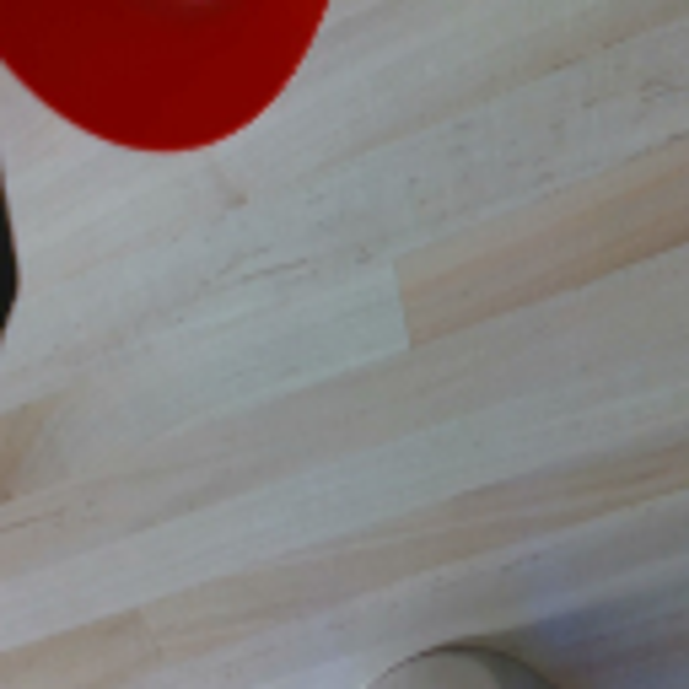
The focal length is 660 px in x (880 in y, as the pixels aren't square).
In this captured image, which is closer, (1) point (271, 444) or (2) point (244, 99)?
(2) point (244, 99)

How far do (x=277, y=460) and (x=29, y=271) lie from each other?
121 mm

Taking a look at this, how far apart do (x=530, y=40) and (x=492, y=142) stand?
0.095 feet

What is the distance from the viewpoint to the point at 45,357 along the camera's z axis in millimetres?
288

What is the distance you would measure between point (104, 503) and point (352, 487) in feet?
0.392

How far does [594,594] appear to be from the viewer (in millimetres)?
351

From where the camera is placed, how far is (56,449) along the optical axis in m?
0.309

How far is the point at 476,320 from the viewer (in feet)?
0.920

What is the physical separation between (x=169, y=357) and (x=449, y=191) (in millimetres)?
130

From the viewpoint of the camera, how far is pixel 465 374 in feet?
0.958

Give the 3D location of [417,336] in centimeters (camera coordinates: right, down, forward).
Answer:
(3.1, -0.2, 28.4)

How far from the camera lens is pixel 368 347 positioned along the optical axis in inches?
11.25

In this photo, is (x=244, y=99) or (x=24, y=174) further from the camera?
(x=24, y=174)

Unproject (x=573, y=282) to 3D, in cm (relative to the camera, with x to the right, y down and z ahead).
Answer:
(9.3, -1.8, 27.3)

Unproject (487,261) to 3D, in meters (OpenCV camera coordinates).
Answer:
(0.057, -0.025, 0.269)

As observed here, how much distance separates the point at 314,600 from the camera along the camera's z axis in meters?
0.352

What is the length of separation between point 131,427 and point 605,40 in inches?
8.96

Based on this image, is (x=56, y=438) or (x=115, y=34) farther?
(x=56, y=438)

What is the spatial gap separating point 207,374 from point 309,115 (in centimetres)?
9.9

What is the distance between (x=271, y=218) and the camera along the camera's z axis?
26.1 cm

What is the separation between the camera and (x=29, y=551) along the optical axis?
0.335m
